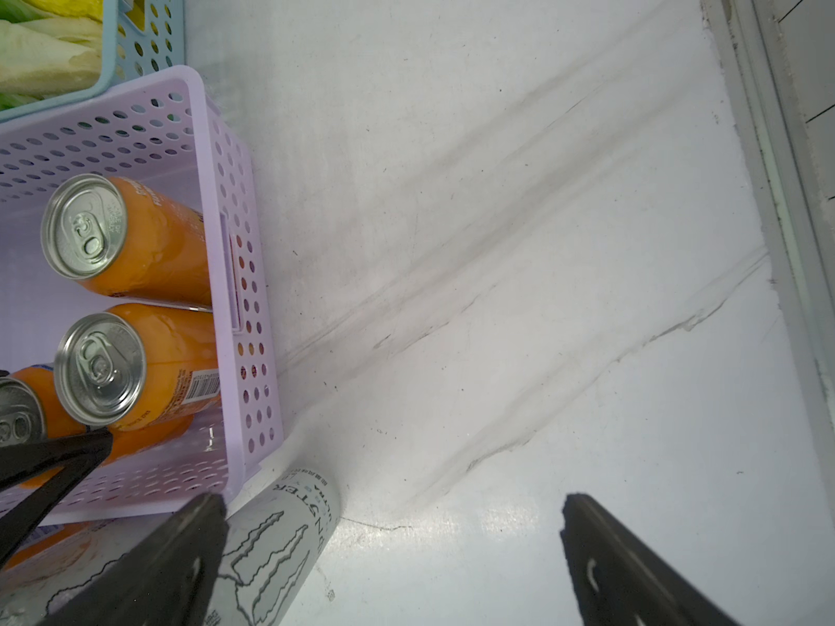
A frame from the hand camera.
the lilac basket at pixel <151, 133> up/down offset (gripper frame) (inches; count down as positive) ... -3.3
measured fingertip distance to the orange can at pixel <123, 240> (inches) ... 7.5
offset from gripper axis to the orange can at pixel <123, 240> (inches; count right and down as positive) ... -5.7, -1.5
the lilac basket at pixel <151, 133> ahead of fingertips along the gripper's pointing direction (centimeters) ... 23.2
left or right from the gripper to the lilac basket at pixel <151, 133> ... left
